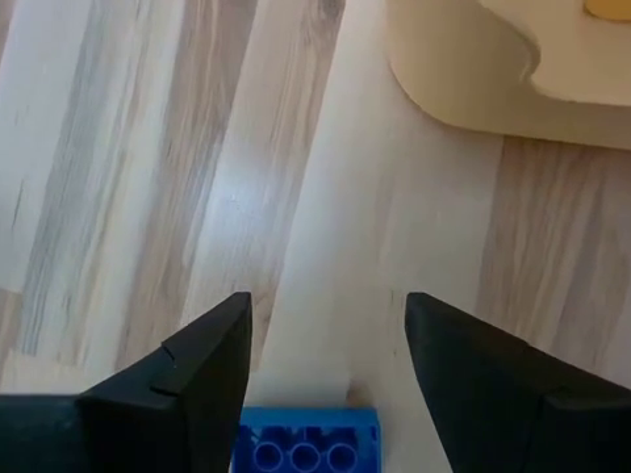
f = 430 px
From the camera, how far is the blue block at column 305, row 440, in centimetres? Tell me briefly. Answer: 18.7 cm from the camera.
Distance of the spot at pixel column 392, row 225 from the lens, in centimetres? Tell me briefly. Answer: Around 20.3 cm.
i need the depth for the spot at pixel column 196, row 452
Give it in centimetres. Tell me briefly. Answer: Close to 6.4 cm.
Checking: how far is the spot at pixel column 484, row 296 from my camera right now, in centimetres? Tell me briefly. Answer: 20.1 cm or so.
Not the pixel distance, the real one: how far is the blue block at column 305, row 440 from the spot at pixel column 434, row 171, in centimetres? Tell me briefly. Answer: Somewhere around 13.6 cm.
